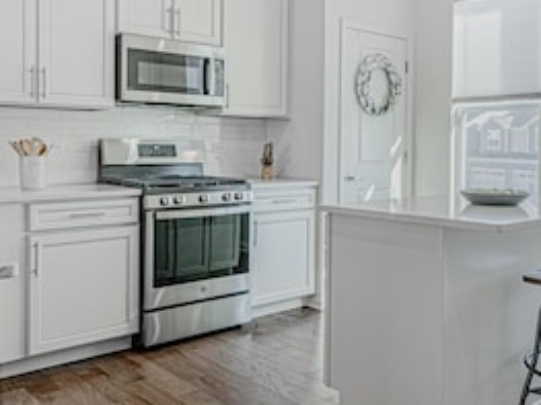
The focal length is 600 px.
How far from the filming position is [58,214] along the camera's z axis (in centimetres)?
325

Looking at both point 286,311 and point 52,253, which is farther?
point 286,311

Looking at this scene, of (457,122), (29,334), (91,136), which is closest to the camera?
(29,334)

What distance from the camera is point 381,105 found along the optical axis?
4790mm

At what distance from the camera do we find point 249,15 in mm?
4305

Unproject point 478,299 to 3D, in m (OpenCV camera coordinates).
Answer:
(0.84, 0.38, 2.45)

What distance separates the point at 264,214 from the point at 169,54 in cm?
125

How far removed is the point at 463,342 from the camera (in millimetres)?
2395

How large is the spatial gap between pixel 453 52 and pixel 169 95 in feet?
7.67

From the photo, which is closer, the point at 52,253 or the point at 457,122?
the point at 52,253

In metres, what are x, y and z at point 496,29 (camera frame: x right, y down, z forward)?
(1.73, -1.32, 4.42)

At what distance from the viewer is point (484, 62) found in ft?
14.8

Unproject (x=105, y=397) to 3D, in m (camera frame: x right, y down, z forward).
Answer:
(-0.77, 0.91, 3.00)

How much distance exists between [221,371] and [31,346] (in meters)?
0.97

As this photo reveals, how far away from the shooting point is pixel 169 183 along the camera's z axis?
12.1 ft

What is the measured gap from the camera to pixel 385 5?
185 inches

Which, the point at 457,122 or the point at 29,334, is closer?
the point at 29,334

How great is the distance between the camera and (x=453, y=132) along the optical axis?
188 inches

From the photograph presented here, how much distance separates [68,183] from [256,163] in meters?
1.51

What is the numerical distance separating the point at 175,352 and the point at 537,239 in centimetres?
208

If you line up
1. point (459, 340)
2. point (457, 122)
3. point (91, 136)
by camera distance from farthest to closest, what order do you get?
point (457, 122)
point (91, 136)
point (459, 340)

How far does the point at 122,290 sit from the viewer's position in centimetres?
352

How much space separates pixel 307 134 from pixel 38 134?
188cm
